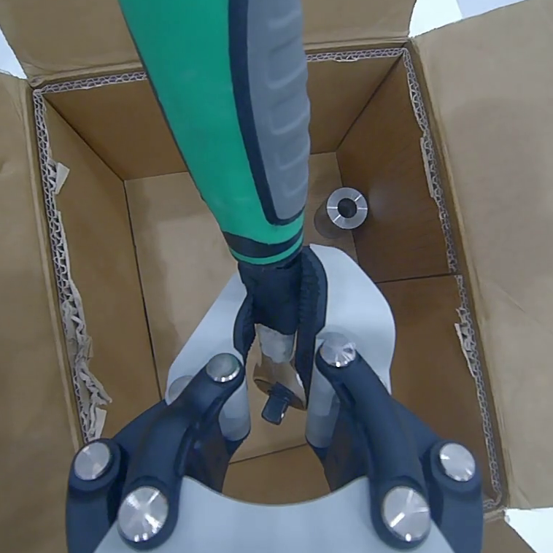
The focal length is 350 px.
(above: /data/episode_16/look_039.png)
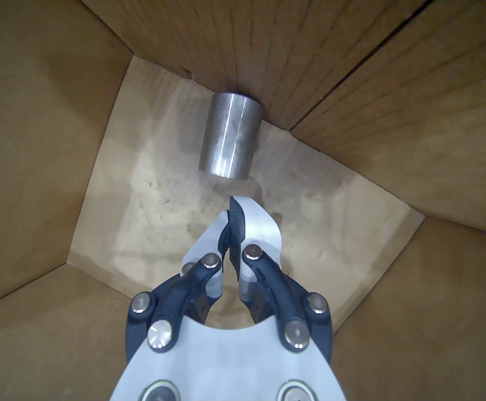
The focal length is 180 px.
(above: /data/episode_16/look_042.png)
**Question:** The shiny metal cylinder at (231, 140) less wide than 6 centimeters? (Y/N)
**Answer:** Y.

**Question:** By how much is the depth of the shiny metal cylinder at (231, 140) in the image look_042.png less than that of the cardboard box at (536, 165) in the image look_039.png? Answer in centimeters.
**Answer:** 8.2 centimeters.

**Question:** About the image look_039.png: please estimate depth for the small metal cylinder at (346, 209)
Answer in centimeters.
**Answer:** 33.6 centimeters.

